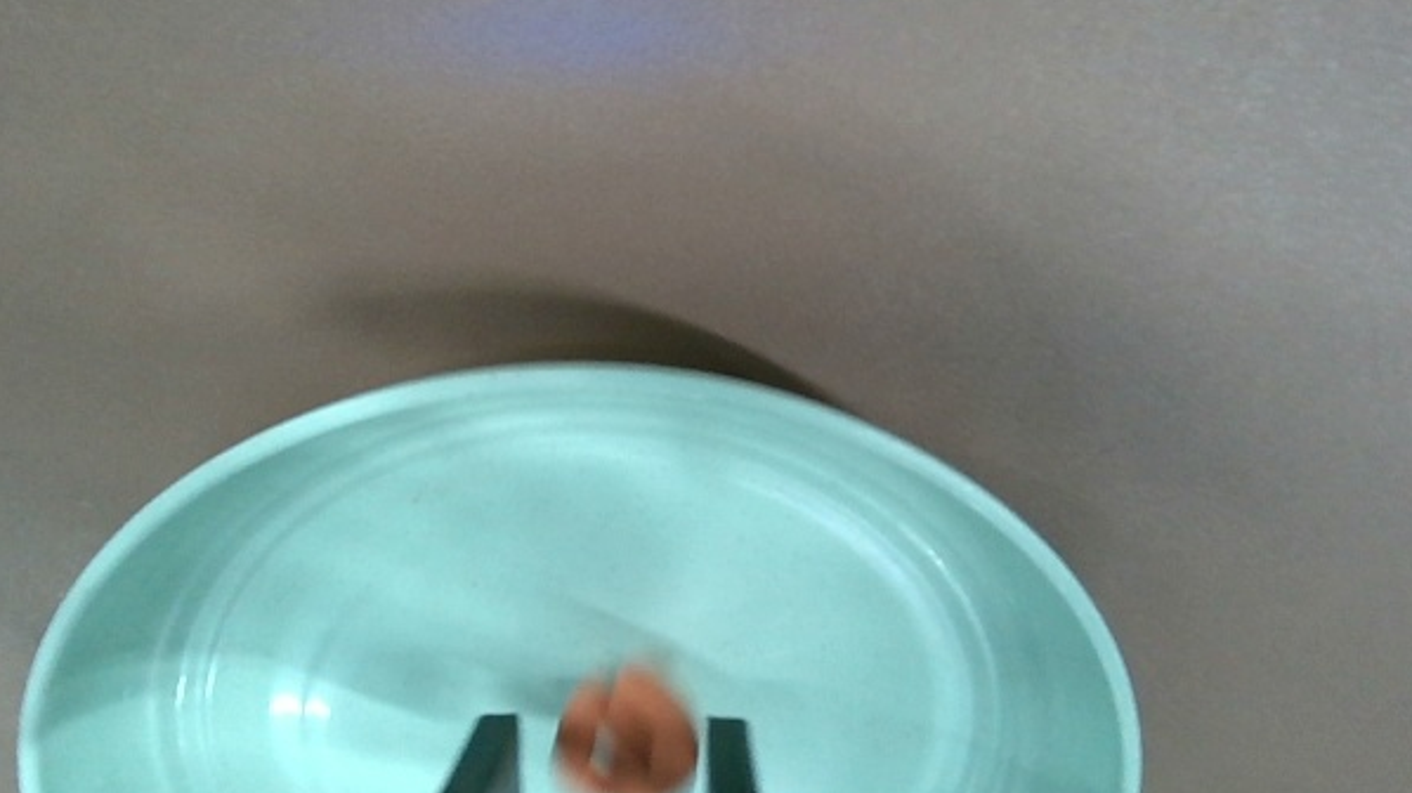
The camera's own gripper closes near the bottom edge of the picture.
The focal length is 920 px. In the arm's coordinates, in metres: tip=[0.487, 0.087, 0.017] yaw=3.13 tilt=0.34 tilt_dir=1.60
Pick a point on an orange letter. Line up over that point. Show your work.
Orange letter: at (626, 746)
Where the gripper would land: (616, 772)
Offset right in the image ≈ 0.003 m
Offset up in the image ≈ 0.011 m
Image right, in the arm's axes = (cos(yaw), sin(yaw)) = (cos(3.13), sin(3.13)) = (-1.000, 0.012)
Image up, in the arm's axes = (-sin(yaw), cos(yaw)) = (-0.012, -1.000)
Move = offset right * image right + offset up * image up = 0.003 * (-1.000, 0.012) + 0.011 * (-0.012, -1.000) = (-0.003, -0.011) m
Target = tip + move = (0.487, 0.087) + (-0.003, -0.011) = (0.484, 0.076) m
Distance to move = sqrt((-0.003)^2 + (-0.011)^2) = 0.011 m
Lined up before the move (within 0.02 m)? 0.011 < 0.02, so yes
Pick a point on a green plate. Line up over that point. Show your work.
Green plate: at (270, 579)
Where the gripper would land: (616, 772)
Offset right in the image ≈ -0.058 m
Offset up in the image ≈ 0.035 m
Image right, in the arm's axes = (cos(yaw), sin(yaw)) = (cos(3.13), sin(3.13)) = (-1.000, 0.012)
Image up, in the arm's axes = (-sin(yaw), cos(yaw)) = (-0.012, -1.000)
Move = offset right * image right + offset up * image up = -0.058 * (-1.000, 0.012) + 0.035 * (-0.012, -1.000) = (0.058, -0.036) m
Target = tip + move = (0.487, 0.087) + (0.058, -0.036) = (0.545, 0.051) m
Distance to move = sqrt(0.058^2 + (-0.036)^2) = 0.068 m
Lined up before the move (within 0.02 m)? 0.068 >= 0.02, so no
